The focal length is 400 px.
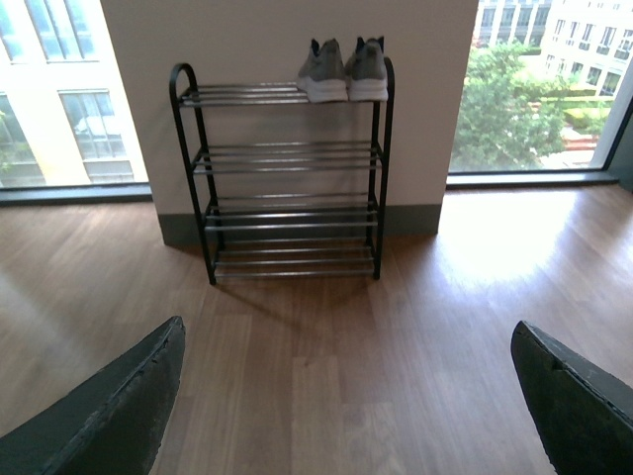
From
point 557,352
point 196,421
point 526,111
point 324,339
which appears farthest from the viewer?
point 526,111

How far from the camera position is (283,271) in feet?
3.77

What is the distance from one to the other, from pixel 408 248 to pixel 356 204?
0.22 metres

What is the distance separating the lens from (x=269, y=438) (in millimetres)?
738

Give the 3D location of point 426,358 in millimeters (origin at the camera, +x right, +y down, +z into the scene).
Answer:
(247, 262, 882)

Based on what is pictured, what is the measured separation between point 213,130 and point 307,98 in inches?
11.37

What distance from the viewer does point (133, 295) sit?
1070 mm

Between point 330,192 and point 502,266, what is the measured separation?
0.56 meters

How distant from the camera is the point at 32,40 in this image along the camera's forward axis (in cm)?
125.3

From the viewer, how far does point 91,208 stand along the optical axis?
4.900 ft

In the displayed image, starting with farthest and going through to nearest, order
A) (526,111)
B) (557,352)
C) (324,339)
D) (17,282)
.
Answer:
(526,111)
(17,282)
(324,339)
(557,352)

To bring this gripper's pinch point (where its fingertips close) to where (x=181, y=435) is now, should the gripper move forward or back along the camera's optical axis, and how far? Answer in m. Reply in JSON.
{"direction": "forward", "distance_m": 0.644}

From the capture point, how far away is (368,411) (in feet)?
2.57

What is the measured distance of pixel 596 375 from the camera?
7.7cm

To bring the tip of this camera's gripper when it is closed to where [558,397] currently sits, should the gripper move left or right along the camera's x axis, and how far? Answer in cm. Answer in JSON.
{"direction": "right", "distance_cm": 4.3}

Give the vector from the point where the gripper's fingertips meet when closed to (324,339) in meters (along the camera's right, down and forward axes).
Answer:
(0.011, 0.207, 0.827)

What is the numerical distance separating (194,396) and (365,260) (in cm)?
60.4

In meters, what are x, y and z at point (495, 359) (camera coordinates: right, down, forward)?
(0.400, 0.264, 0.878)

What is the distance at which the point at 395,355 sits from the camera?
890mm

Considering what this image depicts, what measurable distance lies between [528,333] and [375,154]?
104.7cm

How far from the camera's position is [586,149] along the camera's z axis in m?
1.61

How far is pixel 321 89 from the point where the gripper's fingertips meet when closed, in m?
0.80

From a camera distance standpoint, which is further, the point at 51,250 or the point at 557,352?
the point at 51,250

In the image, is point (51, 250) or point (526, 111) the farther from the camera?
point (526, 111)

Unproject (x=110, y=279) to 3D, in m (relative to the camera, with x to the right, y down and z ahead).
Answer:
(-0.598, 0.108, 1.133)

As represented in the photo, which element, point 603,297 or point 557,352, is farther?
point 603,297

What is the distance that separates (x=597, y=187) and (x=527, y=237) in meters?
0.59
